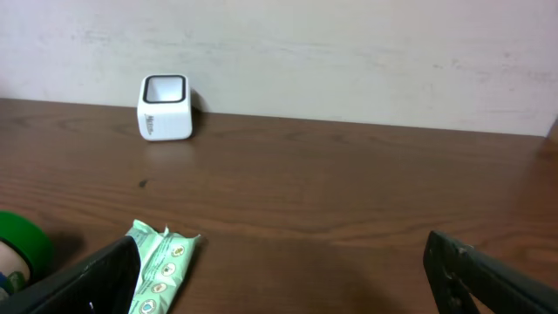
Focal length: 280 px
Operator: Work out how far point <296, 212> is from the camera's viewpoint. Use cm.
Robot: 35.9
Operator: Between point <325, 29> and point <33, 213>, which is at greater depth?
Robot: point <325, 29>
Operator: Could you work out the distance between point <325, 29> and point <33, 213> (cm)?
Robot: 52.4
Operator: Which one's nearer, point <194, 228> or point <268, 156>?
Robot: point <194, 228>
Operator: Point <296, 212> from point <194, 228>, distance (cm)?
Robot: 12.4
Operator: From the camera's point of view, is point <266, 152> more than 100 centimetres away? (Y/N)
Robot: N
Operator: What is the depth value of point <438, 183> (cm)?
Robot: 42.8
